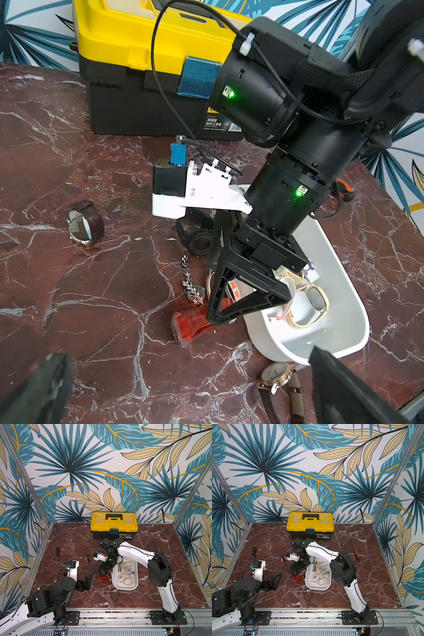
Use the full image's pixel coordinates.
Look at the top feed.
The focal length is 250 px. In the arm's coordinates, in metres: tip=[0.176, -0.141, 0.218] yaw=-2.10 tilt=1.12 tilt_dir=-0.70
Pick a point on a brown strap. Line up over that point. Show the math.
Brown strap: pixel (276, 379)
Going straight down, the gripper lands at: (122, 394)
Error right in the image ≈ 0.169 m
Error up in the image ≈ 0.013 m
Image right, in the arm's axes = (cos(yaw), sin(yaw)) = (cos(-2.10), sin(-2.10)) = (-0.505, -0.863)
Image up, in the arm's axes = (-sin(yaw), cos(yaw)) = (0.863, -0.505)
Move = error right · image right + error up · image up = 0.169 · (-0.505, -0.863) + 0.013 · (0.863, -0.505) = (-0.074, -0.152) m
Target = tip + move = (0.176, -0.141) + (-0.074, -0.152) = (0.102, -0.293) m
Distance to move = √((-0.074)² + (-0.152)²) = 0.169 m
Lined up before the move (within 0.02 m)? 0.169 ≥ 0.02, so no
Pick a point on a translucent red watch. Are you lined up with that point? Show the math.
Translucent red watch: pixel (191, 325)
Going straight down, the gripper lands at: (122, 394)
Error right in the image ≈ 0.062 m
Error up in the image ≈ 0.060 m
Image right, in the arm's axes = (cos(yaw), sin(yaw)) = (cos(-2.10), sin(-2.10)) = (-0.505, -0.863)
Image up, in the arm's axes = (-sin(yaw), cos(yaw)) = (0.863, -0.505)
Move = error right · image right + error up · image up = 0.062 · (-0.505, -0.863) + 0.060 · (0.863, -0.505) = (0.020, -0.084) m
Target = tip + move = (0.176, -0.141) + (0.020, -0.084) = (0.196, -0.225) m
Distance to move = √(0.020² + (-0.084)²) = 0.086 m
Lined up (within 0.02 m)? 0.086 ≥ 0.02, so no
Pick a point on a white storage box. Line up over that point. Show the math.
White storage box: pixel (346, 285)
Going straight down, the gripper lands at: (122, 394)
Error right in the image ≈ 0.293 m
Error up in the image ≈ 0.124 m
Image right, in the arm's axes = (cos(yaw), sin(yaw)) = (cos(-2.10), sin(-2.10)) = (-0.505, -0.863)
Image up, in the arm's axes = (-sin(yaw), cos(yaw)) = (0.863, -0.505)
Move = error right · image right + error up · image up = 0.293 · (-0.505, -0.863) + 0.124 · (0.863, -0.505) = (-0.041, -0.315) m
Target = tip + move = (0.176, -0.141) + (-0.041, -0.315) = (0.135, -0.456) m
Distance to move = √((-0.041)² + (-0.315)²) = 0.318 m
Lined up before the move (within 0.02 m)? 0.318 ≥ 0.02, so no
